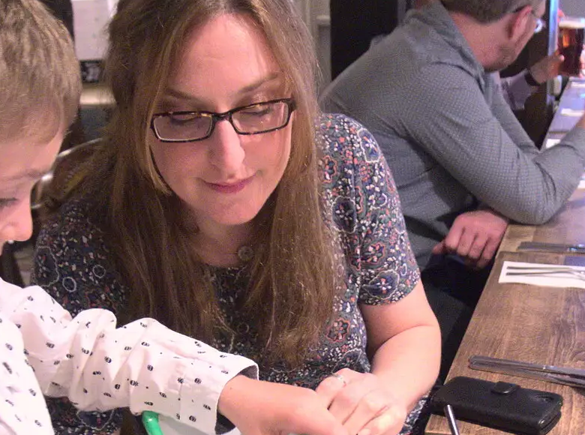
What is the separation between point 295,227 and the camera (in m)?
1.48

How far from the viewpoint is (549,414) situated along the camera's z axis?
4.28 feet

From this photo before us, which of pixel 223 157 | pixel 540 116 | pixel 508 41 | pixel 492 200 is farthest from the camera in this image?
pixel 540 116

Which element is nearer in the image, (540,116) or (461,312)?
(461,312)

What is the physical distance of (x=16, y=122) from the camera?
34.3 inches

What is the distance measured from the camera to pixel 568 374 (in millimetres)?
1456

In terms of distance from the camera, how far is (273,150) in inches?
54.6

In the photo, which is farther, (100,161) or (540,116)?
(540,116)

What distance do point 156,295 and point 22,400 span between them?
46 centimetres

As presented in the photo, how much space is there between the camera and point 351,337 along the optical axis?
1.59 metres

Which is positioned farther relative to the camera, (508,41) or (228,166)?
(508,41)

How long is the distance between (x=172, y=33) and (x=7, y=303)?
1.44 feet

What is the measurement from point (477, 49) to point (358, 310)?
5.07 feet

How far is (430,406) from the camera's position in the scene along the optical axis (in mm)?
1729

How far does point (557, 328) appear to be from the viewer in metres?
1.68

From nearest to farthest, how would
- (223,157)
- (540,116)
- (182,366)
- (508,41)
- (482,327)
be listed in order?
(182,366)
(223,157)
(482,327)
(508,41)
(540,116)

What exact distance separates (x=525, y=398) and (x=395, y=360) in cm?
29

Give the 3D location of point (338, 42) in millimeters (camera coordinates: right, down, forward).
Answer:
(222, -824, 4603)

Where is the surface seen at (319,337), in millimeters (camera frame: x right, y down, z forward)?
(44, 195, 1546)

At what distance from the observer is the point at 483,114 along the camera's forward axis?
2522mm

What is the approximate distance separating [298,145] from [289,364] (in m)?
0.37

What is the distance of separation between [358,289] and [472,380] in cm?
31

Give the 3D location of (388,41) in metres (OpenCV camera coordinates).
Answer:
(0.27, -0.49, 2.71)
